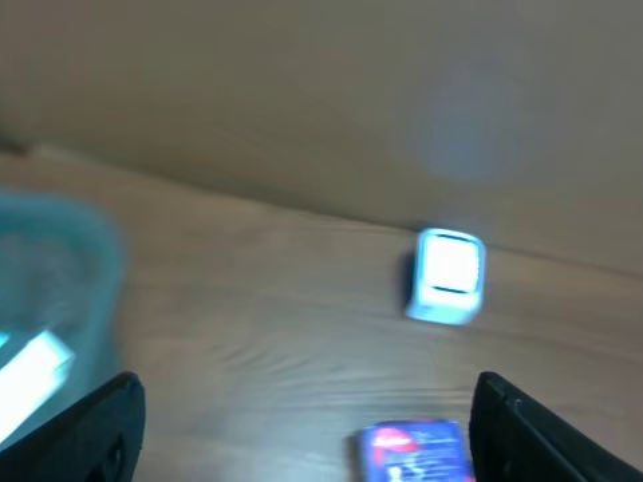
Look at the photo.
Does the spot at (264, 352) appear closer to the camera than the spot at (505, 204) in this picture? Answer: yes
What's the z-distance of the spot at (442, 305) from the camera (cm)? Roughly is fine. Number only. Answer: 63
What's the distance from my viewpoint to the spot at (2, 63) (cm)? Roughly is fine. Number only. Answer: 58
